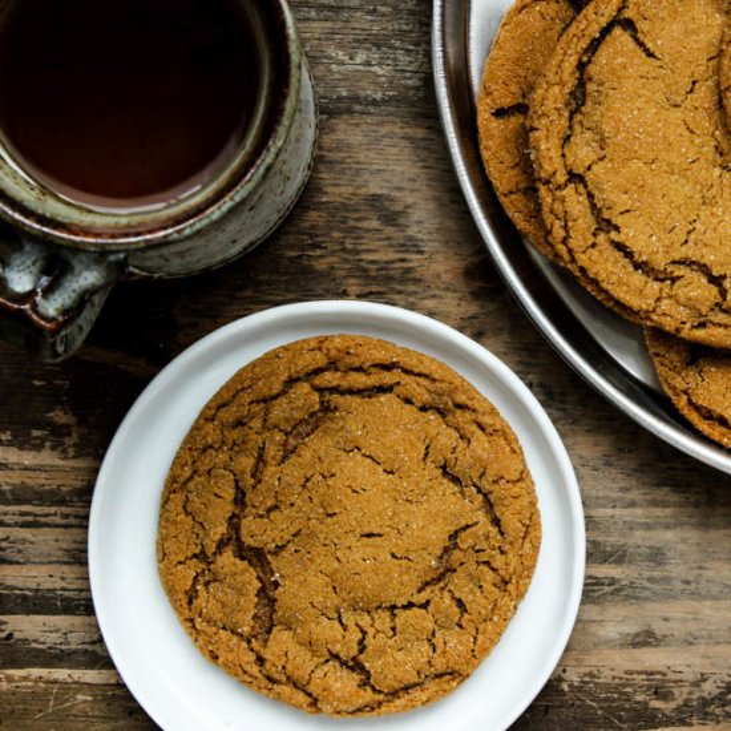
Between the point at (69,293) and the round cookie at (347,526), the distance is 10.1 centimeters.
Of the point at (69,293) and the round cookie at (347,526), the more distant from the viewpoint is the round cookie at (347,526).
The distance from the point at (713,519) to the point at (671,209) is 9.6 centimeters.
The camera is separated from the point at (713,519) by 39.7 centimeters.
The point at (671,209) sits 35.3 centimeters from the camera.
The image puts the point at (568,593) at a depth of 38.1 centimeters.
